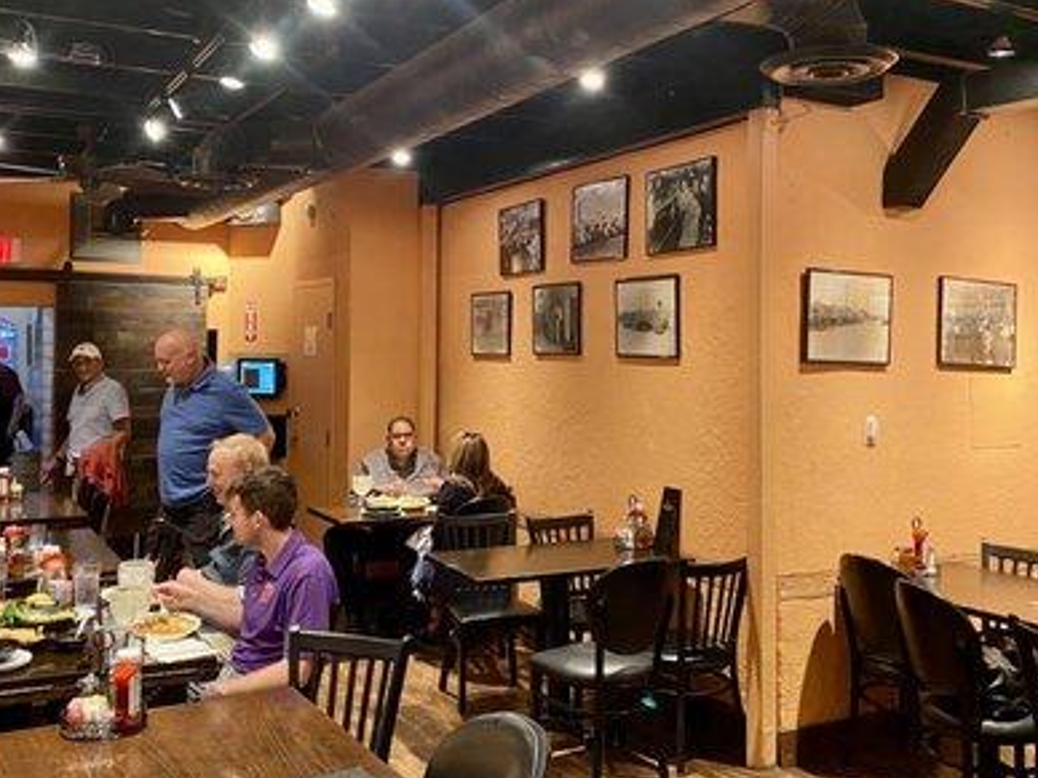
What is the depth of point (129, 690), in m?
2.355
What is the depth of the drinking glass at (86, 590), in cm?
332.2
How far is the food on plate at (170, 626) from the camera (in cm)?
309.0
